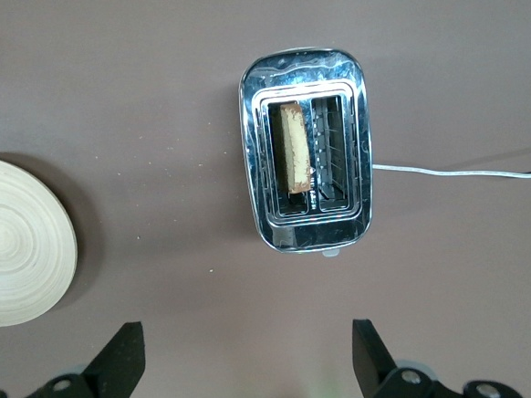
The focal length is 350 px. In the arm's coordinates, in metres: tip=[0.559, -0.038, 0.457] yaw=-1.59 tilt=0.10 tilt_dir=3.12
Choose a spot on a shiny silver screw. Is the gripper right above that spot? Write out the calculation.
Shiny silver screw: at (407, 376)
Spot straight below the gripper: (261, 198)
Offset right in the image: about 0.051 m
Offset up in the image: about 0.019 m, after correcting for the viewing angle (in raw pixels, the point is below the landing spot)
Image right, in the arm's axes = (cos(yaw), sin(yaw)) = (cos(-1.59), sin(-1.59)) = (-0.019, -1.000)
Image up, in the arm's axes = (-sin(yaw), cos(yaw)) = (1.000, -0.019)
Move = offset right * image right + offset up * image up = 0.051 * (-0.019, -1.000) + 0.019 * (1.000, -0.019) = (0.018, -0.051) m
Target = tip + move = (0.559, -0.038) + (0.018, -0.051) = (0.577, -0.089) m
Distance to move = sqrt(0.018^2 + (-0.051)^2) = 0.054 m
Lined up (within 0.02 m)? 0.054 >= 0.02, so no
